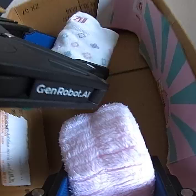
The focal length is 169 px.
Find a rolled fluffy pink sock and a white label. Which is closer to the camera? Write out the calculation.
Rolled fluffy pink sock: at (108, 161), depth ≈ 9.1 cm
White label: at (14, 150), depth ≈ 11.5 cm
Depths: 9.1 < 11.5
Closer to the camera: rolled fluffy pink sock
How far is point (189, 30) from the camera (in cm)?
23.4
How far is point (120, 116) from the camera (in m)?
0.101
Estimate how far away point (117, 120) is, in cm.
9.9
